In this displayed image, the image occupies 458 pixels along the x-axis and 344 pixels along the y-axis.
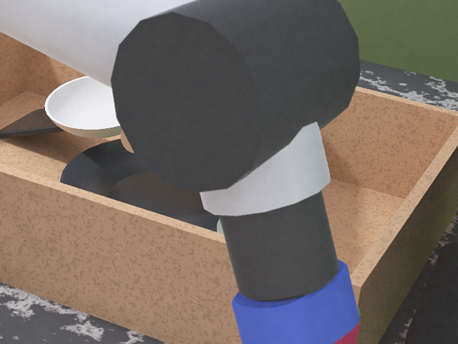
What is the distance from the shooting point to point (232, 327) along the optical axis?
0.909 metres

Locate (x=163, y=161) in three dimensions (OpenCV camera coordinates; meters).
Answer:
(-0.036, -0.006, 0.588)

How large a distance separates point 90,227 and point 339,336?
1.180 ft

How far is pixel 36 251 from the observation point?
0.974 m

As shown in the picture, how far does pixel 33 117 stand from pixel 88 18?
697mm

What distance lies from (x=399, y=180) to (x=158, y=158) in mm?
677

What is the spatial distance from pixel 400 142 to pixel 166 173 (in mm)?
657

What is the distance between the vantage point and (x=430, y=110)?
3.848 ft

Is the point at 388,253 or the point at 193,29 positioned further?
the point at 388,253

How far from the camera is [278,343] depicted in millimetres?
612

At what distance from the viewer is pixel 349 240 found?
3.717 feet

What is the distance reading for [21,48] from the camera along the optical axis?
1.371 m

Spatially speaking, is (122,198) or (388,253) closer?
(388,253)

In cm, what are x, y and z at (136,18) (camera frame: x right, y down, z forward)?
(-5.2, -8.6, 59.5)

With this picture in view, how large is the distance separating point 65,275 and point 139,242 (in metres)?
0.096

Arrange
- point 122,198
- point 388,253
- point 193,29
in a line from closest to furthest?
point 193,29, point 388,253, point 122,198

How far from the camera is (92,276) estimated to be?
95.6 centimetres

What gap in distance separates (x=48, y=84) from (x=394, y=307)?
23.73 inches

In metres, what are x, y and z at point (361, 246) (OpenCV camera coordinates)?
(0.141, 0.079, 1.124)

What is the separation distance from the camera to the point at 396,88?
1541 mm

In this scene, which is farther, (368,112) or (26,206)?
(368,112)

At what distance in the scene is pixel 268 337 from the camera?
0.613 m

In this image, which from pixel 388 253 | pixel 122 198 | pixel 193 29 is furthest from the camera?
pixel 122 198
